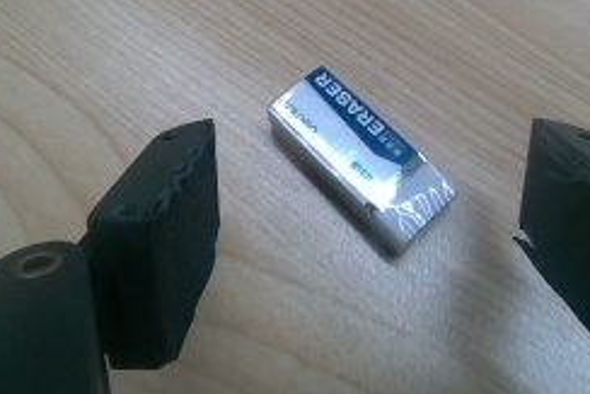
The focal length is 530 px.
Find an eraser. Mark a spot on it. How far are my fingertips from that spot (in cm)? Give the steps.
Where the fingertips would meet: pixel (367, 155), depth ~ 11.2 cm
Eraser: pixel (361, 155), depth ~ 11.5 cm
Forward = object depth - fingertip depth = 11.5 - 11.2 = 0.3 cm
Right of the fingertips ~ -0.1 cm
Down from the fingertips ~ 0.0 cm
Straight-line distance = sqrt(forward**2 + right**2 + down**2) = sqrt(0.3**2 + (-0.1)**2 + 0.0**2) = 0.3 cm
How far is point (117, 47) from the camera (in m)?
0.14
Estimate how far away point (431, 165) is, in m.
0.11
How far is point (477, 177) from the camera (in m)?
0.12
